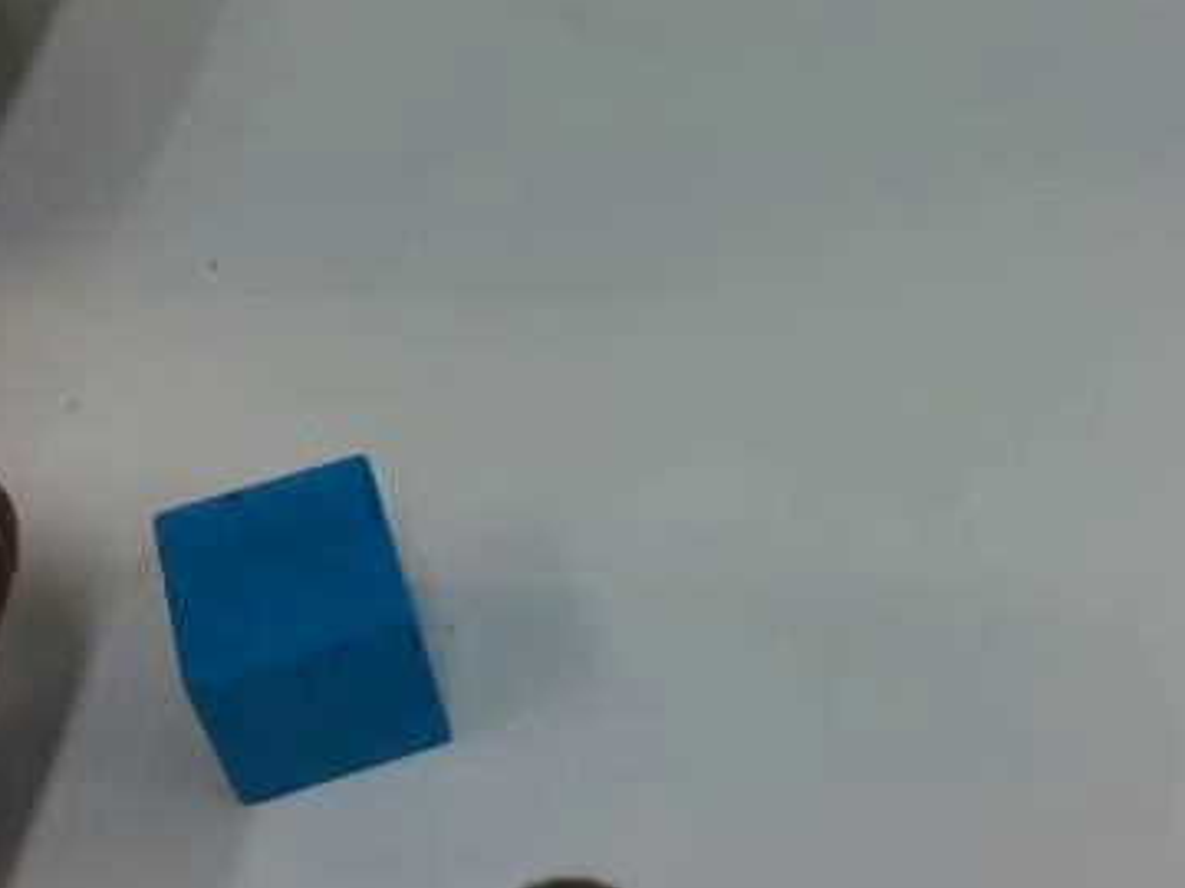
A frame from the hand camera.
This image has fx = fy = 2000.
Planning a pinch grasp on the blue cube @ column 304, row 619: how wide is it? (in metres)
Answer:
0.049
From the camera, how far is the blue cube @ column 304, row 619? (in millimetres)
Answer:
418
